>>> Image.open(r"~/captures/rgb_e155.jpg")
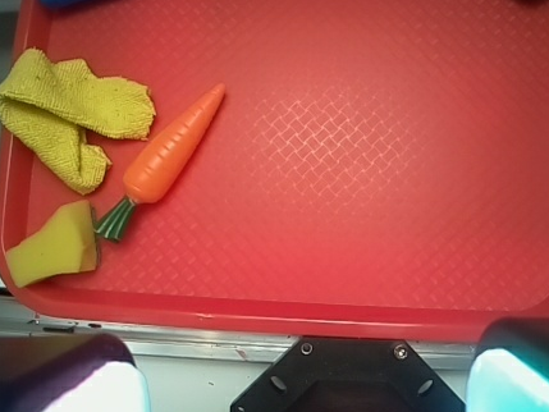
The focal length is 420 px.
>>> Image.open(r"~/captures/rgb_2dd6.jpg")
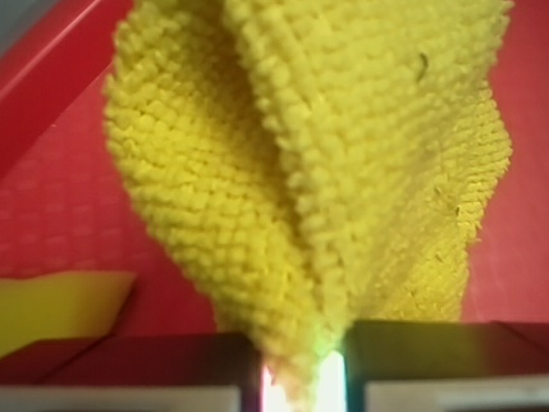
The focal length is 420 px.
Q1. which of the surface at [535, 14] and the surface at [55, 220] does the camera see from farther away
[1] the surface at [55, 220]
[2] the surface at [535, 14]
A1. 2

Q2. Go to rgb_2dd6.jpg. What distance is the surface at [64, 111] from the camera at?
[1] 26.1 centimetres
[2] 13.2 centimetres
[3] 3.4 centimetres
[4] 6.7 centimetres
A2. 2

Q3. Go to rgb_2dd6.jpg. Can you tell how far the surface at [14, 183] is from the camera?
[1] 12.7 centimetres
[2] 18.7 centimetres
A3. 1

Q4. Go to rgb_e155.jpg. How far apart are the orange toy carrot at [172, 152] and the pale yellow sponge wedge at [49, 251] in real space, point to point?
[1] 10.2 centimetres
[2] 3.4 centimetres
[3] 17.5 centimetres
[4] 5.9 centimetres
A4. 1

